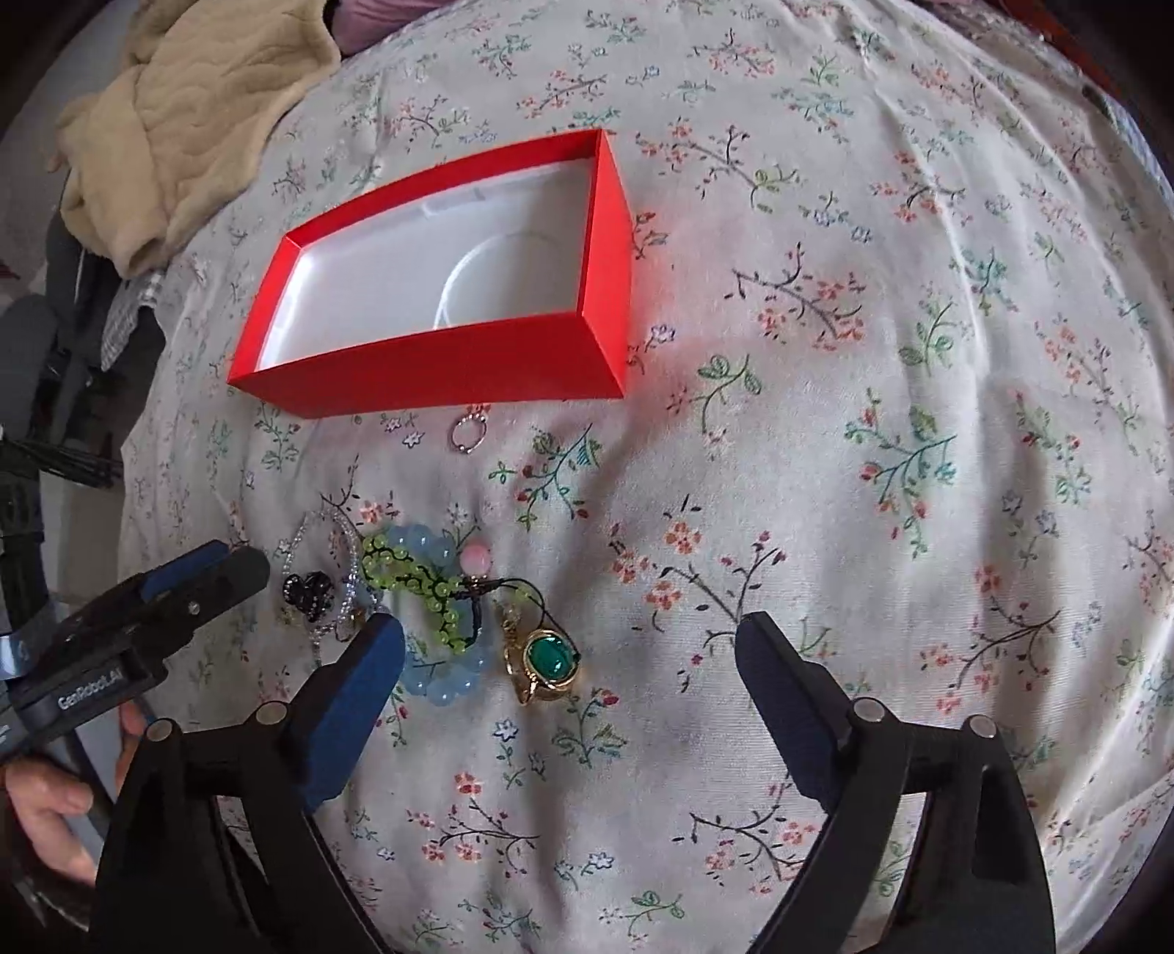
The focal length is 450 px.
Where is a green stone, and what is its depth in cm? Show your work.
Location: (548, 654)
Endpoints: (537, 637), (565, 679)
Apparent size = √((565 − 537)² + (679 − 637)²) = 50 px
Actual size ≈ 1.7 cm
Distance = focal length × actual size ÷ apparent size = 450 × 1.7 ÷ 50 = 15.3 cm
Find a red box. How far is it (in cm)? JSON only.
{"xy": [540, 329], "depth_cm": 12.2}
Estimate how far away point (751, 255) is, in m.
0.156
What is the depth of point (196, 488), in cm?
24.7
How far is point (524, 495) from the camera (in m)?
0.166
